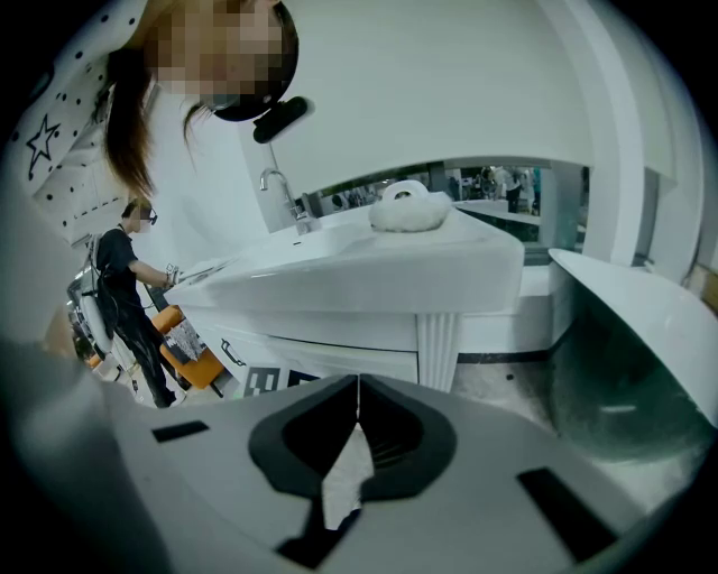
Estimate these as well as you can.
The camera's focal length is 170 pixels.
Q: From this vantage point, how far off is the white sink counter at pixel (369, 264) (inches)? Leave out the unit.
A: 4.7
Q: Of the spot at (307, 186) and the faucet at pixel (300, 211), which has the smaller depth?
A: faucet at pixel (300, 211)
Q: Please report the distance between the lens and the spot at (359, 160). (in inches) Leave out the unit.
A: 24.6
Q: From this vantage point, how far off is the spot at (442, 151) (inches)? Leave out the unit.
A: 20.1
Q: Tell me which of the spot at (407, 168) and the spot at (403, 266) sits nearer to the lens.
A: spot at (403, 266)
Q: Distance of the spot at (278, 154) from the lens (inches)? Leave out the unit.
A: 27.5
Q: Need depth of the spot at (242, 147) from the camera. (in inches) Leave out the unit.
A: 22.2
